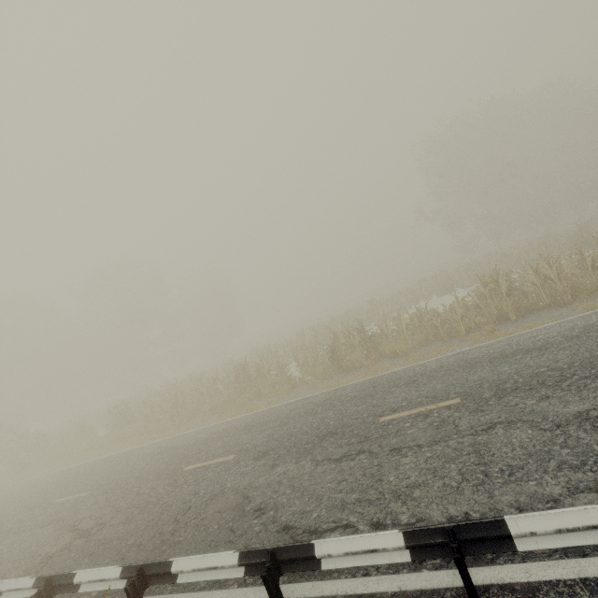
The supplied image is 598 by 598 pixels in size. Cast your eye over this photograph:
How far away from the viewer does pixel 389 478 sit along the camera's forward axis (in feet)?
16.0

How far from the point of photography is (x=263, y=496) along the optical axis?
5.79m

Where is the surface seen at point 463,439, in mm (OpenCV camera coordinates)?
(2792, 2381, 5062)

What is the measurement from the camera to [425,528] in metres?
2.89

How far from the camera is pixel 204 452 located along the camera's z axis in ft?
30.5

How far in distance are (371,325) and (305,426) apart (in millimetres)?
16910

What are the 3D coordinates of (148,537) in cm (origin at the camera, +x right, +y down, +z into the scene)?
(-303, 479, 600)

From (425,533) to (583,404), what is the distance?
3797 millimetres

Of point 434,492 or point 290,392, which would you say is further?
point 290,392

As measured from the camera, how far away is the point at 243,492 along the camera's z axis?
6176 mm

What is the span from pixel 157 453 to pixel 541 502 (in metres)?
11.7

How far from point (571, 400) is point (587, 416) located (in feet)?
1.71

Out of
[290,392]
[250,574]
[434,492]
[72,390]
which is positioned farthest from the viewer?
[72,390]

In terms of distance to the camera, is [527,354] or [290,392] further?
[290,392]

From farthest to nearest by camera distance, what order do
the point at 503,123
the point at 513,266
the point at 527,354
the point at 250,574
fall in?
the point at 503,123 > the point at 513,266 > the point at 527,354 > the point at 250,574

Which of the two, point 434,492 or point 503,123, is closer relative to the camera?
point 434,492

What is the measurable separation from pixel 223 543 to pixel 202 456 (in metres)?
4.44
